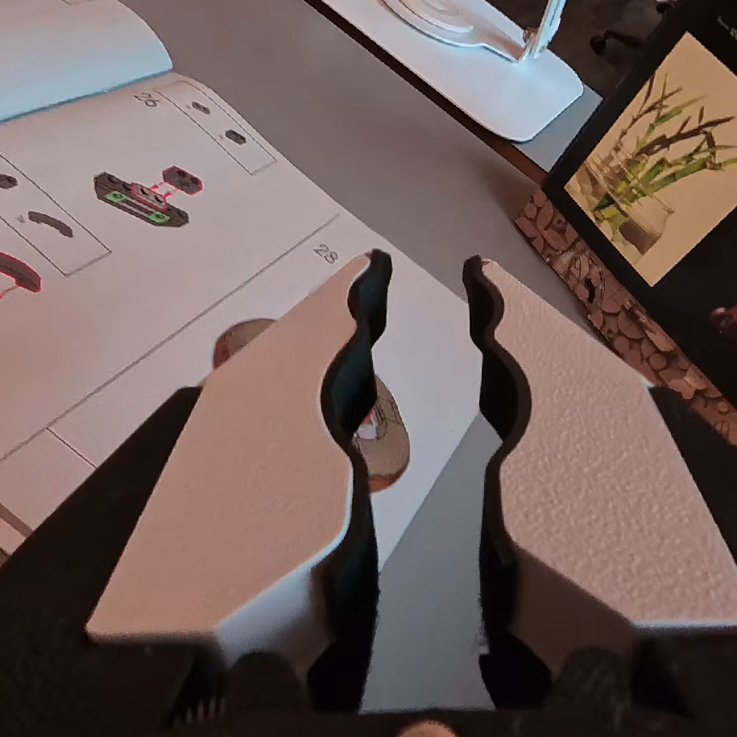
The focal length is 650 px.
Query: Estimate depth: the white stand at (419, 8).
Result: It's 40.0 centimetres away.
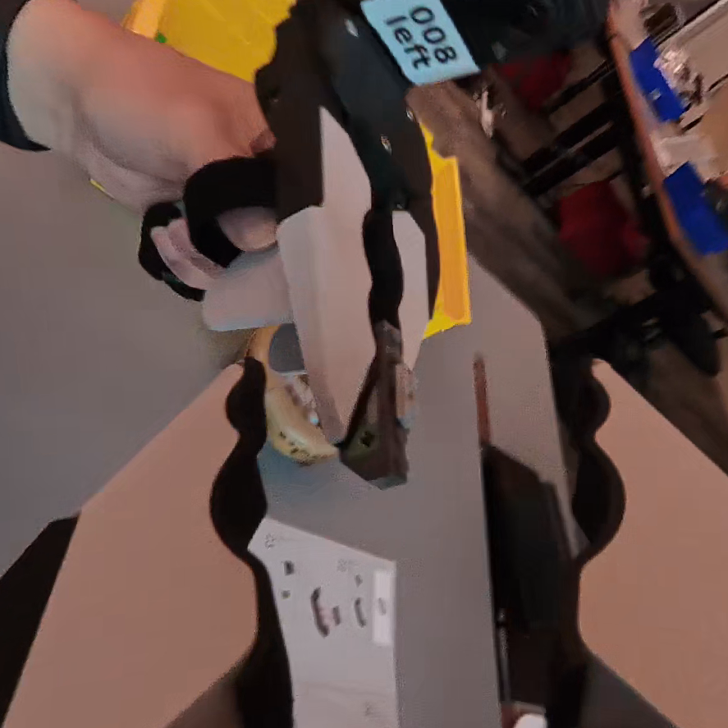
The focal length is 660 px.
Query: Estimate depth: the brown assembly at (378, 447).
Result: It's 17.1 centimetres away.
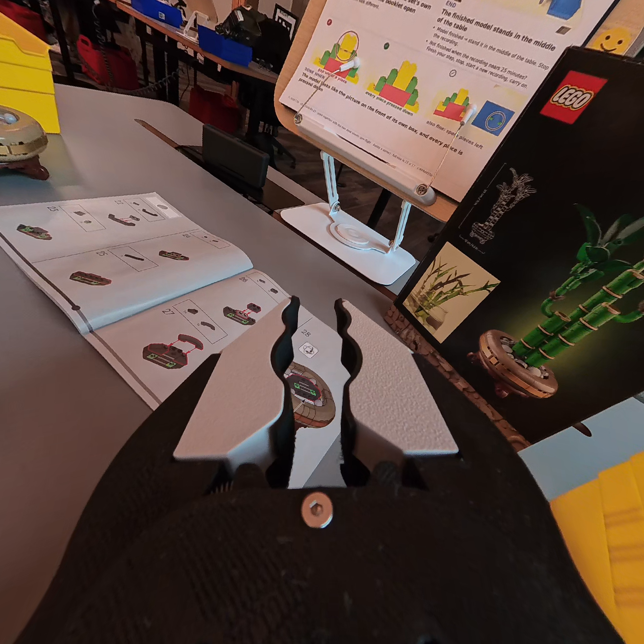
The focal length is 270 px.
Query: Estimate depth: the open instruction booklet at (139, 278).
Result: It's 24.4 centimetres away.
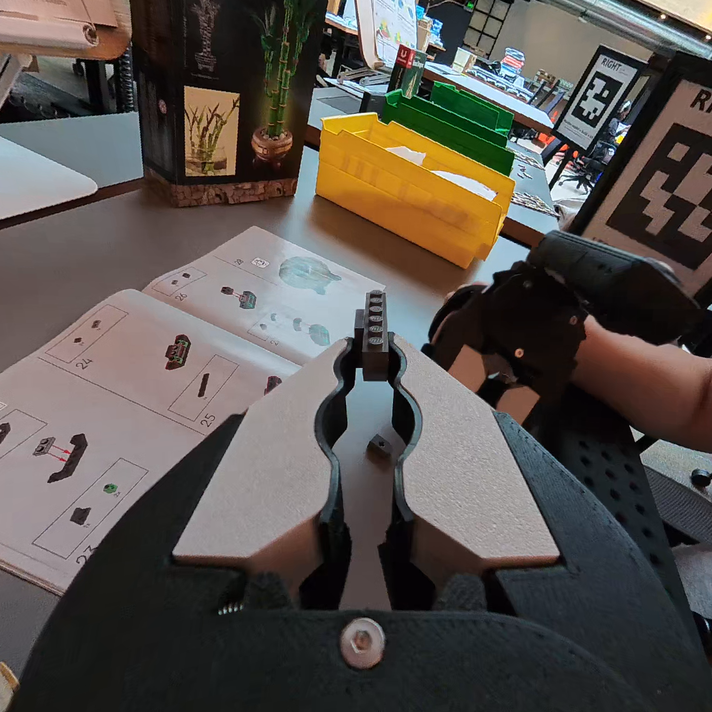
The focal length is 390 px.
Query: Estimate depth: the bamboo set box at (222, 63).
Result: It's 40.8 centimetres away.
